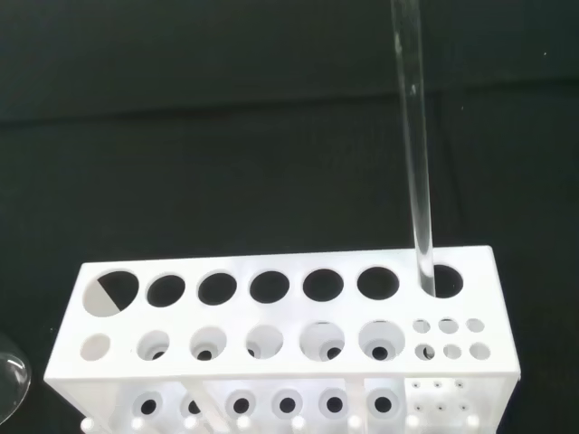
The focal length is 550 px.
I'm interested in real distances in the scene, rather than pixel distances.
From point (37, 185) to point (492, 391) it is 400 mm.
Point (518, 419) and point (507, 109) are 263 mm apart.
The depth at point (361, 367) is 254 mm.
